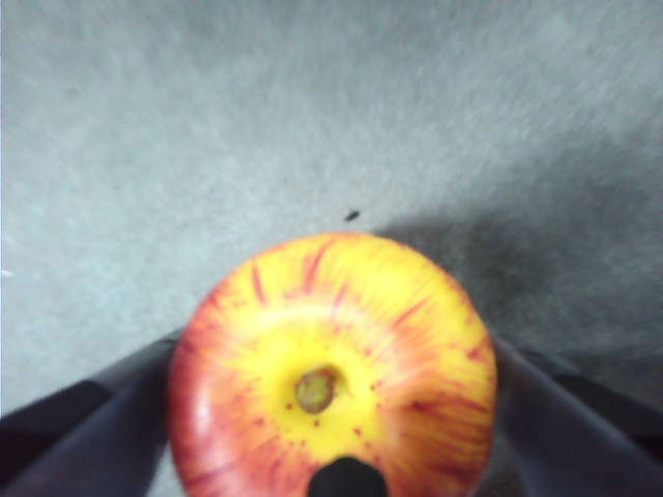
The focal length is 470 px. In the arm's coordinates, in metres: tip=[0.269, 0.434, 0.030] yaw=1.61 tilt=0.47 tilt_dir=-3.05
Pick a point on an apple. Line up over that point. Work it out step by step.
Apple: pixel (337, 347)
Spot straight below the gripper: (339, 337)
Gap right in the picture: about 0.001 m
Gap up in the picture: about 0.003 m
Picture right, in the arm's axes = (cos(yaw), sin(yaw)) = (cos(1.61), sin(1.61)) = (-0.039, 0.999)
Picture up, in the arm's axes = (-sin(yaw), cos(yaw)) = (-0.999, -0.039)
Move = gap right * picture right + gap up * picture up = 0.001 * (-0.039, 0.999) + 0.003 * (-0.999, -0.039) = (-0.003, 0.001) m
Goal = tip + move = (0.269, 0.434) + (-0.003, 0.001) = (0.266, 0.435) m
Length of the move = sqrt((-0.003)^2 + 0.001^2) = 0.003 m
Lined up already (within 0.02 m)? 0.003 < 0.02, so yes
